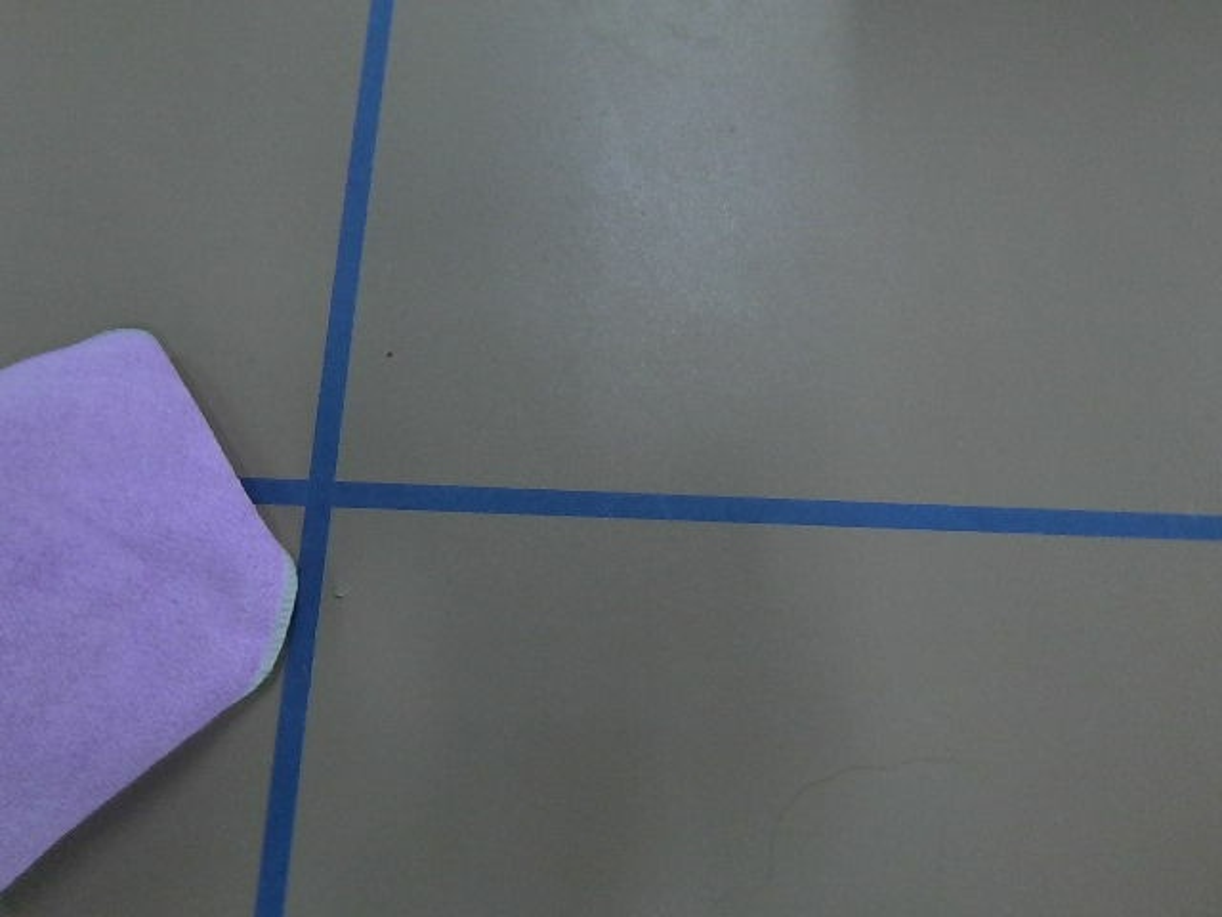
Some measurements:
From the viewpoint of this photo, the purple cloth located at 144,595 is 0.30 m away.
